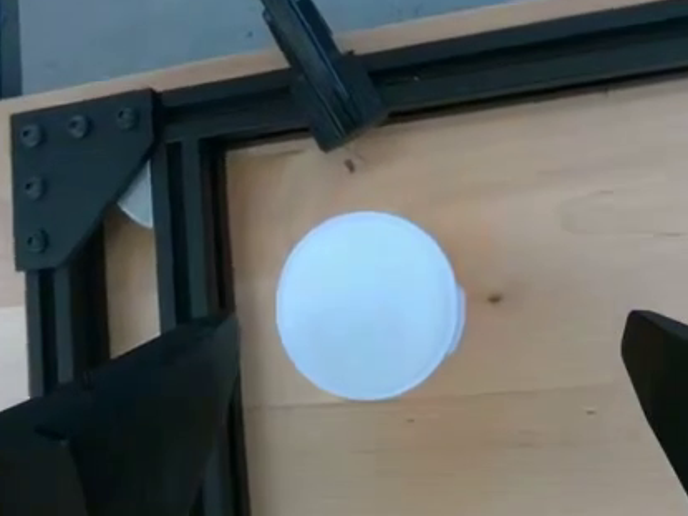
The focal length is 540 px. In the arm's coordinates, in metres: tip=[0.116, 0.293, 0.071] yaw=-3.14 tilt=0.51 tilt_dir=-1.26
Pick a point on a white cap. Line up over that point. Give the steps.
White cap: pixel (367, 306)
Spot straight below the gripper: (434, 340)
Offset right in the picture ≈ -0.016 m
Offset up in the picture ≈ 0.008 m
Picture right, in the arm's axes = (cos(yaw), sin(yaw)) = (cos(-3.14), sin(-3.14)) = (-1.000, -0.002)
Picture up, in the arm's axes = (-sin(yaw), cos(yaw)) = (0.002, -1.000)
Move = offset right × picture right + offset up × picture up = -0.016 × (-1.000, -0.002) + 0.008 × (0.002, -1.000) = (0.016, -0.008) m
Goal = tip + move = (0.116, 0.293) + (0.016, -0.008) = (0.132, 0.285) m
Length of the move = √(0.016² + (-0.008)²) = 0.018 m
Already lined up (within 0.02 m)? 0.018 < 0.02, so yes
